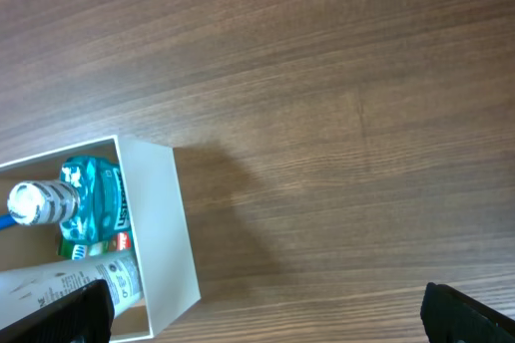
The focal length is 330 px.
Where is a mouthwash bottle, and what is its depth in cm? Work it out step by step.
Pixel: (80, 202)
Opposite edges: (60, 171), (75, 244)
Span in the image = sqrt((75 - 60)^2 + (244 - 171)^2) = 75 px
Physical span ≈ 6.1 cm
Distance = focal length * physical span / span in the image = 330 * 6.1 / 75 = 26.8 cm
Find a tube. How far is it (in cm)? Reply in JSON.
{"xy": [2, 295], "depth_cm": 20.4}
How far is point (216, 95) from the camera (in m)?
0.39
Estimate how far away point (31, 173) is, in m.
0.36
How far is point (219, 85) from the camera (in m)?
0.39
